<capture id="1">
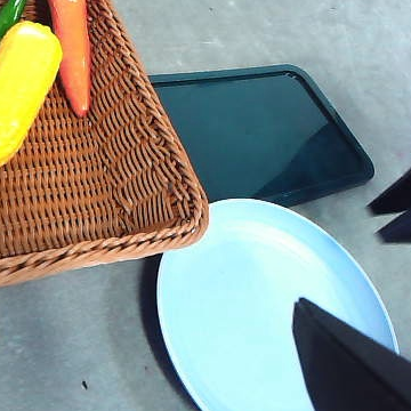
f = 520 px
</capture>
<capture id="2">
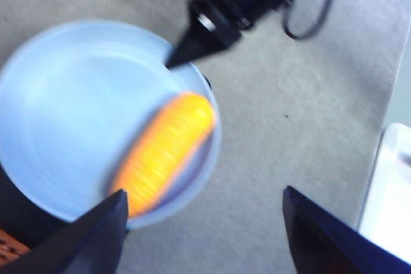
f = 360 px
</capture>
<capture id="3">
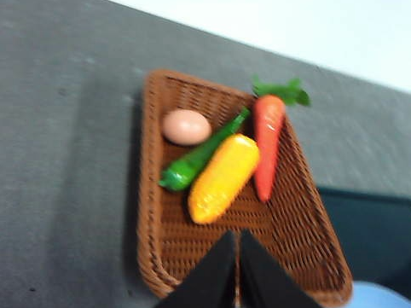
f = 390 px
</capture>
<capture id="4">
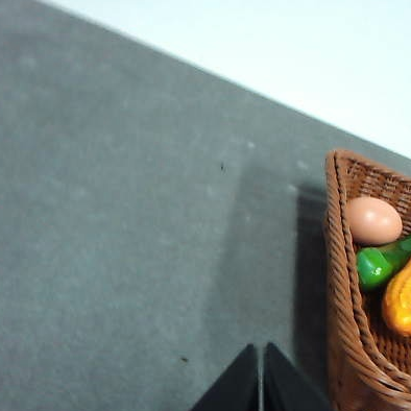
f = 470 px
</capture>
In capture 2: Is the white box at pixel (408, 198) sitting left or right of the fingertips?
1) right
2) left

1)

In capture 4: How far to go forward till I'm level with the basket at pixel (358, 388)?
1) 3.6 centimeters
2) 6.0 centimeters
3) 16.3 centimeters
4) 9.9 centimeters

4)

